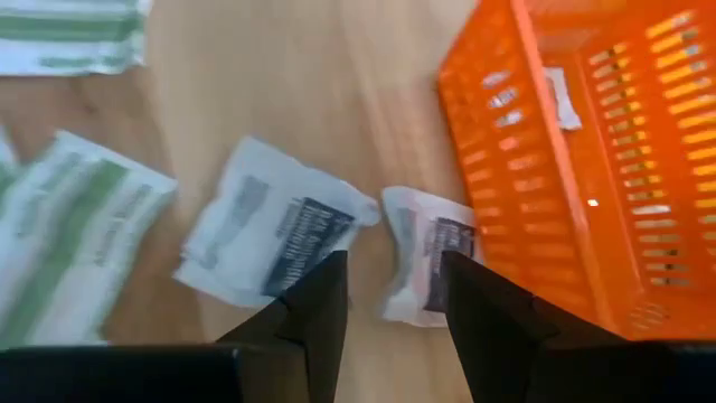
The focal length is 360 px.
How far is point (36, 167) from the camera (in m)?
0.099
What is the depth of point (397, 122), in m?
0.144
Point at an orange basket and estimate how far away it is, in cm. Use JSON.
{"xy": [593, 196], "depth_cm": 17.5}
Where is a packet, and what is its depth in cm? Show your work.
Position in the image: (431, 222)
Edges: (431, 326), (433, 195)
Size in the image = sqrt((433 - 431)^2 + (326 - 195)^2) = 131 px
Real size ≈ 5.0 cm
Distance = focal length * real size / size in the image = 360 * 5.0 / 131 = 13.7 cm
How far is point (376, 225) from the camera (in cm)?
13.5
